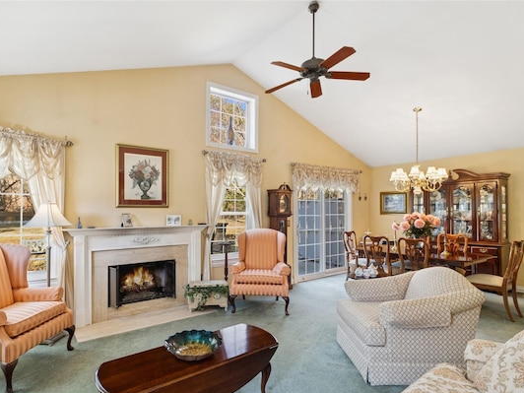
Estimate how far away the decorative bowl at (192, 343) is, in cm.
192.7
